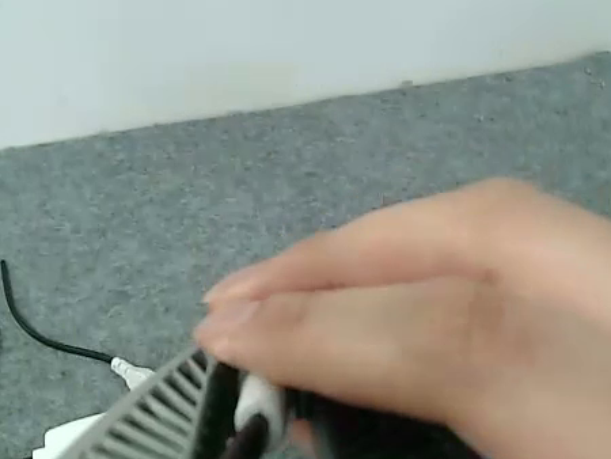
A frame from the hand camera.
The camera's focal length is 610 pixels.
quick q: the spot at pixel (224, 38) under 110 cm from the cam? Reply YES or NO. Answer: YES
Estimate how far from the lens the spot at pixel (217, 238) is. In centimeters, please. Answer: 46.3 cm
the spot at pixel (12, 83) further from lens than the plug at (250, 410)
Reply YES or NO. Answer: YES
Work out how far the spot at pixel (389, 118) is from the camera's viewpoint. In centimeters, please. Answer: 58.1 cm
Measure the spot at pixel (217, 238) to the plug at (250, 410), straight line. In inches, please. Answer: 14.2 in
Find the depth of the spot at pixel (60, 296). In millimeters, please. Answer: 412 mm
